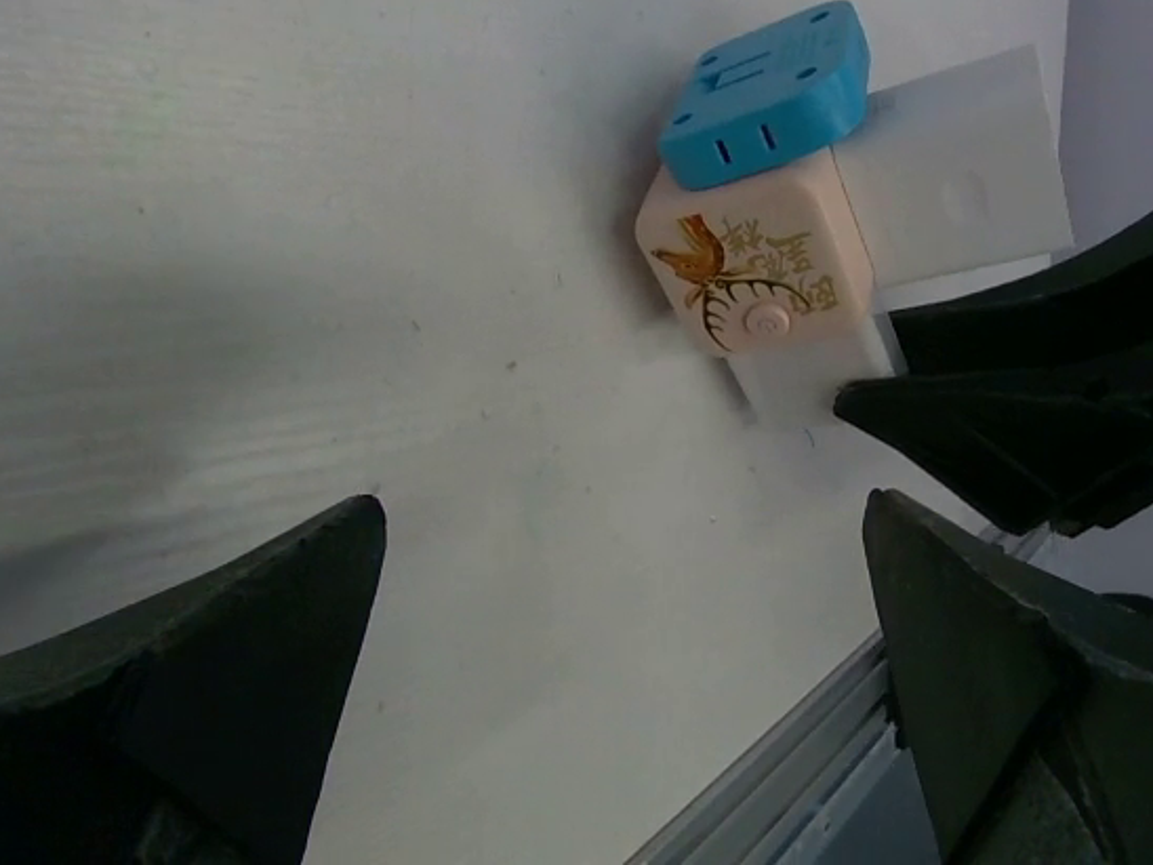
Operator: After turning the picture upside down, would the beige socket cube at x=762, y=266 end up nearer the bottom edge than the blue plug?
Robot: No
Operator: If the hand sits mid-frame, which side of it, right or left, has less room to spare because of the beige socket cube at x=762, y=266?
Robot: Right
